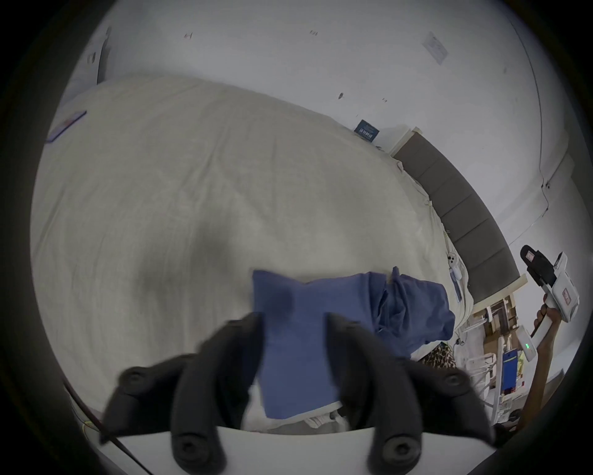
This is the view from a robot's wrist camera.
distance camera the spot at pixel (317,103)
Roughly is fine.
approx. 86 centimeters
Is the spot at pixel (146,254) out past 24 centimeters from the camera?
no
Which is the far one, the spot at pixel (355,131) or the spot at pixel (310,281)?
the spot at pixel (355,131)
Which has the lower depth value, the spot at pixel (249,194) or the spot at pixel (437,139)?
the spot at pixel (249,194)
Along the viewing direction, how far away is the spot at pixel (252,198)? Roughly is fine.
approx. 27 centimeters
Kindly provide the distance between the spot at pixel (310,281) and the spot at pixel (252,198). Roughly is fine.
approx. 15 centimeters
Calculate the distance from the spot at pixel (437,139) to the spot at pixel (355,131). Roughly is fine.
approx. 83 centimeters
